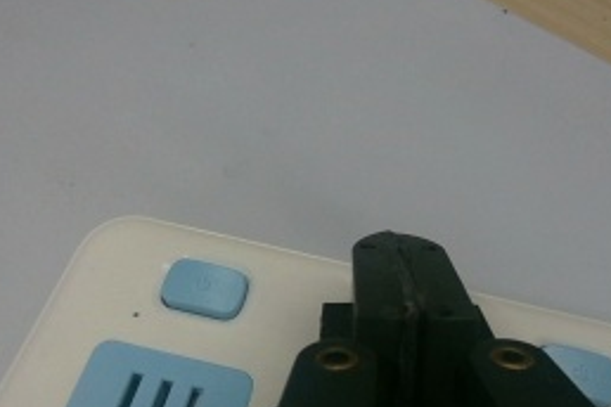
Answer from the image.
Question: With respect to the small blue switch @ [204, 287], does the power strip appear down or up in the frame? Return JSON.
Answer: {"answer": "down"}

Question: Is the small blue switch too wide for the fingers, given they open to 2.7 cm? Return JSON.
Answer: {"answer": false}

Question: which way should the power strip move sideways to be horizontally centered in the image? one word please. Return JSON.
Answer: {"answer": "right"}

Question: Assuming the camera doesn't move, which way should the small blue switch be pushed sideways so it sits in the horizontal centre of the image? Return JSON.
Answer: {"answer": "right"}

